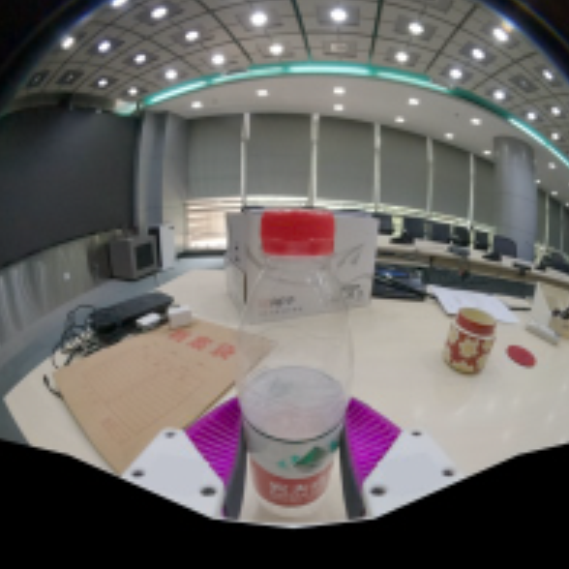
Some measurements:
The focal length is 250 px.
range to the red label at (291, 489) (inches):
4.7
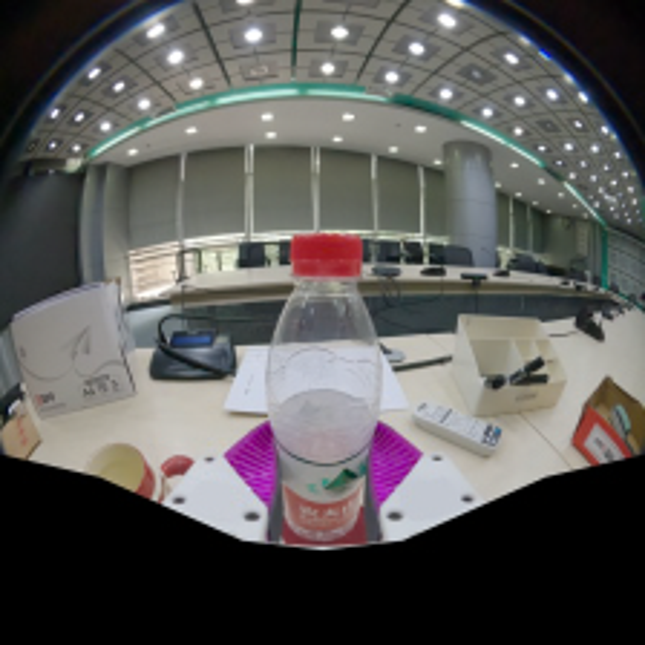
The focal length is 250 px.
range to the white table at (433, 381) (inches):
17.3
